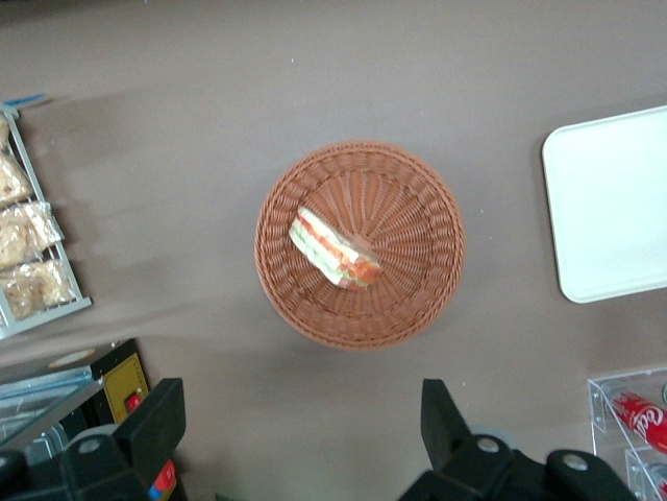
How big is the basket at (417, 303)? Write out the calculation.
Real span ≈ 29.1 cm
Edge pixels: (254, 245), (464, 245)
Span in the image = 464 - 254 = 210 px
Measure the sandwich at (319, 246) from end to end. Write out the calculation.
Real span ≈ 14.2 cm
Edge pixels: (291, 225), (371, 284)
Span in the image = √((371 - 291)² + (284 - 225)²) = 99 px
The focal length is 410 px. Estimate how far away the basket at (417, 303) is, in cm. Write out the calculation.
Depth = focal length × real span / span in the image = 410 × 29.1 / 210 = 56.8 cm
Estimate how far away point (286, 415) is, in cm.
65.5
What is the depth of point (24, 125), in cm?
60.6
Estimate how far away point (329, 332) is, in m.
0.59
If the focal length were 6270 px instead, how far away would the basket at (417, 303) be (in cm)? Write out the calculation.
Depth = focal length × real span / span in the image = 6270 × 29.1 / 210 = 868.8 cm
